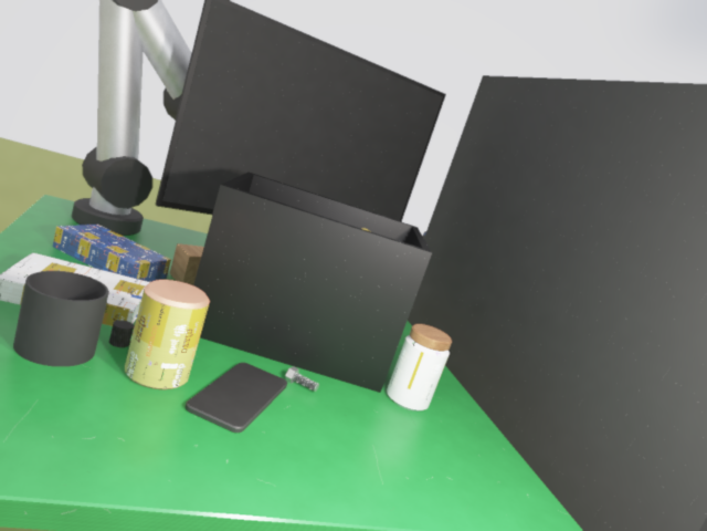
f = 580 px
The mug at pixel column 60, row 320 is at a depth of 0.629 meters.
Between the spot at pixel column 291, row 417 and the monitor at pixel column 293, row 117, the greater distance from the camera belongs to the monitor at pixel column 293, row 117.
From the look of it, the spot at pixel column 318, row 86 is 1.116 meters from the camera.
Comparing how far the jar at pixel column 419, row 367 and the phone at pixel column 236, row 397 are from the camera, the farther is the jar.
The z-distance from the camera to the spot at pixel column 618, row 368 is 0.833 meters.
